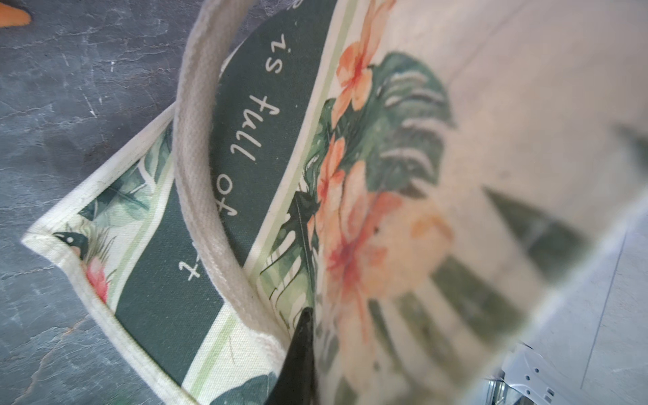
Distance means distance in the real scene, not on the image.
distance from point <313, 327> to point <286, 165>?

9.2cm

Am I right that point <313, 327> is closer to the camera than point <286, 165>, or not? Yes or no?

yes

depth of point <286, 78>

14.2cm

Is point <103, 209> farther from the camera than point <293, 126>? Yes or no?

yes

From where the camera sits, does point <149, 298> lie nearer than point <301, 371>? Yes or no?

no

